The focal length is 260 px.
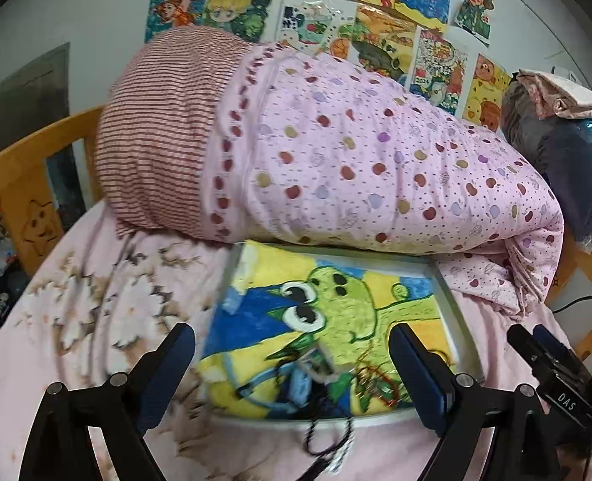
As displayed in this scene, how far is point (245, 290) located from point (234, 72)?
13.16 inches

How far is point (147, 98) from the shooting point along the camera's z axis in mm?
309

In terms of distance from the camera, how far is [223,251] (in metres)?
0.39

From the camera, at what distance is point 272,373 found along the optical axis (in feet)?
0.79

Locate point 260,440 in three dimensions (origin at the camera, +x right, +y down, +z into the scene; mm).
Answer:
(-35, 201, 198)

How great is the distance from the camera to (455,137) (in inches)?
13.91

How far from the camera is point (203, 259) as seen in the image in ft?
1.26

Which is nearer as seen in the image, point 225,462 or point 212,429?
point 225,462

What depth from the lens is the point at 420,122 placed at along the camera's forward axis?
35.3 cm

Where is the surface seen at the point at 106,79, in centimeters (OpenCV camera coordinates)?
(-81.5, -72.9, 72.0)

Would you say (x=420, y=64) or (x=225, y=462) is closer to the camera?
(x=225, y=462)

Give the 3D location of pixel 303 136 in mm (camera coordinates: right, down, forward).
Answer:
(10, -144, 334)

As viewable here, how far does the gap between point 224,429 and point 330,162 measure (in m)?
0.34

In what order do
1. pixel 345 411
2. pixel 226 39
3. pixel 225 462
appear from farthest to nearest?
pixel 226 39 → pixel 345 411 → pixel 225 462

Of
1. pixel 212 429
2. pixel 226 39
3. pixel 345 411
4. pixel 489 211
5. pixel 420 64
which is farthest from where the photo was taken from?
pixel 420 64

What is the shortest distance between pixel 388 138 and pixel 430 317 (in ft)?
0.93

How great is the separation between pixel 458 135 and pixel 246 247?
40.7 centimetres

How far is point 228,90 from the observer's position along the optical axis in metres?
0.32

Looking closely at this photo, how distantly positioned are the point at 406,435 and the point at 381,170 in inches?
13.34

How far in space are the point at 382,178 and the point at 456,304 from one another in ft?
0.77

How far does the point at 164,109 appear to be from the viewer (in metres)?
0.31

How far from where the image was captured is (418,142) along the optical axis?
1.098ft

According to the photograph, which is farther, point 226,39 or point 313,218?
point 226,39
